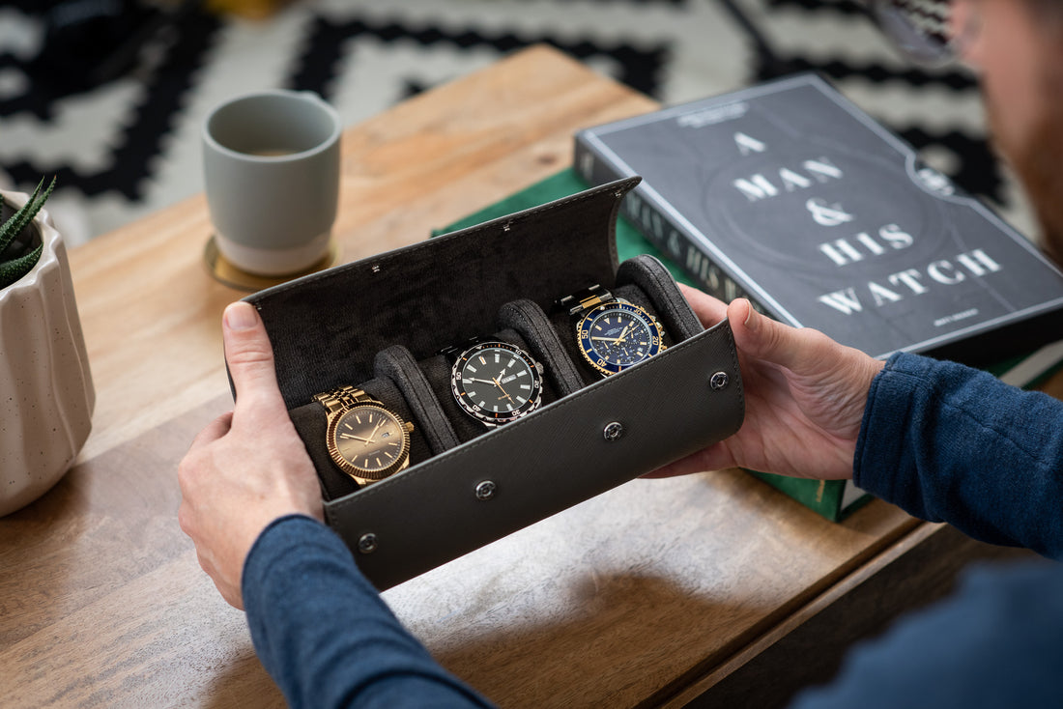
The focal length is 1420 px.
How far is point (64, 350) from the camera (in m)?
0.618
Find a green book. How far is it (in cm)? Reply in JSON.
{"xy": [637, 245], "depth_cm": 78.1}
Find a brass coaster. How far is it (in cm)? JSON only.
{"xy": [254, 278], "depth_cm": 76.3}
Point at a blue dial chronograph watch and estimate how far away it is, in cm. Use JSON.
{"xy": [613, 329], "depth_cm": 64.5}
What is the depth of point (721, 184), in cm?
78.2
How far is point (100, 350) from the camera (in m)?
0.728
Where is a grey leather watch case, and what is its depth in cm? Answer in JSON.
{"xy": [518, 309], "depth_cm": 64.3}
